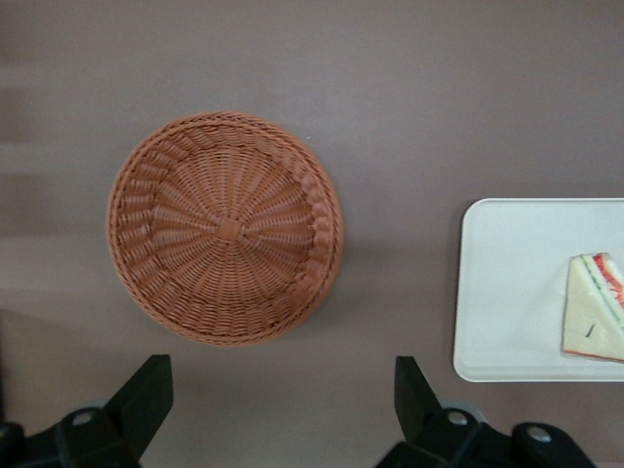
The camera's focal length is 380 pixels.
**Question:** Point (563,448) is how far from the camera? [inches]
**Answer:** Roughly 3.6 inches.

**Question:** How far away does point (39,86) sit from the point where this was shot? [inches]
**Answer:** Roughly 19.2 inches.

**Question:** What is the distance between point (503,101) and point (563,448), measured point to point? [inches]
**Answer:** Roughly 19.4 inches.

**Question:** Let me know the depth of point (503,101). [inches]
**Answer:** Roughly 19.1 inches.

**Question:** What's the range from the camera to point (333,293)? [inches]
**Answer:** Roughly 21.0 inches.

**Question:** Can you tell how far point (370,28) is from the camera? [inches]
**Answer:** Roughly 18.6 inches.

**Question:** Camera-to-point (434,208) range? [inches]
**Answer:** Roughly 20.1 inches.

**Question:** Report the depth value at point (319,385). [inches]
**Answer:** Roughly 22.0 inches.

